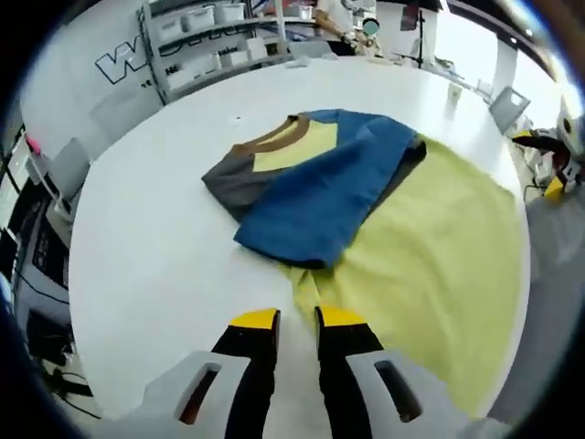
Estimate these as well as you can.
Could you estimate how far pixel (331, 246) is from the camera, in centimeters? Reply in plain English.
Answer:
15.2 cm or so.
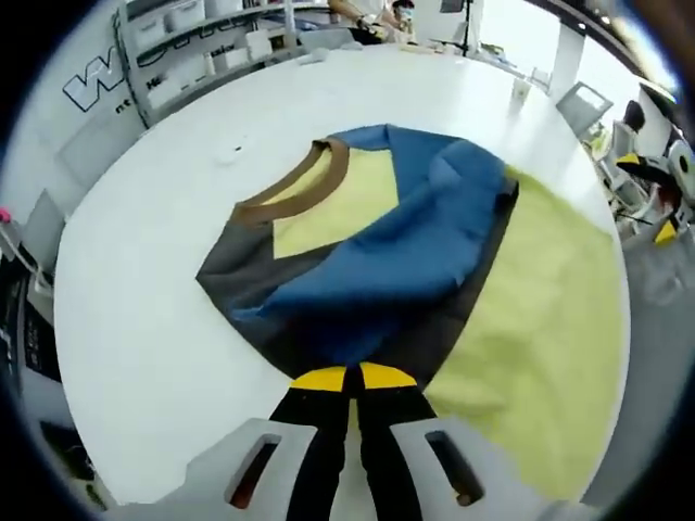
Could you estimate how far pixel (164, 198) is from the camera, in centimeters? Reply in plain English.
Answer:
22.9 cm or so.
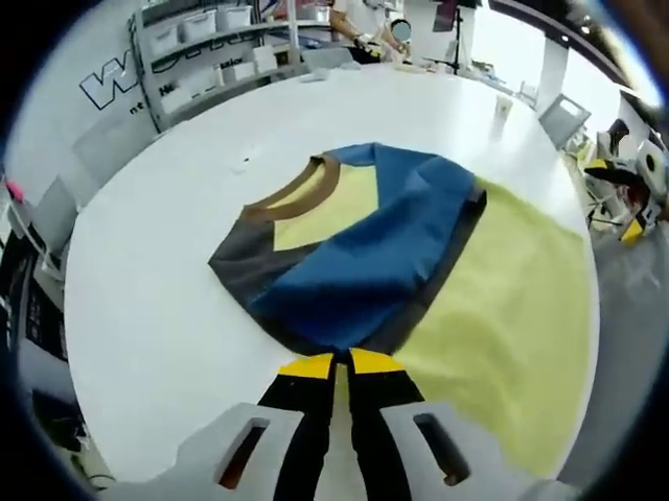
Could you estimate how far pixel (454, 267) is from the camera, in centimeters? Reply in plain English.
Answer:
18.5 cm or so.
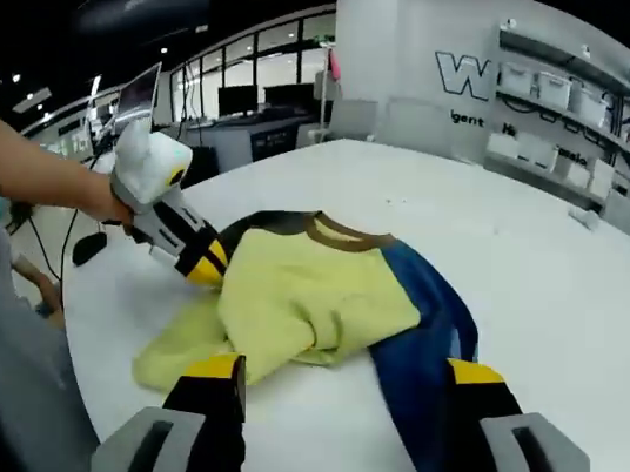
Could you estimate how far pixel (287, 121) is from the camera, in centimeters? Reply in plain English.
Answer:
226.5 cm or so.
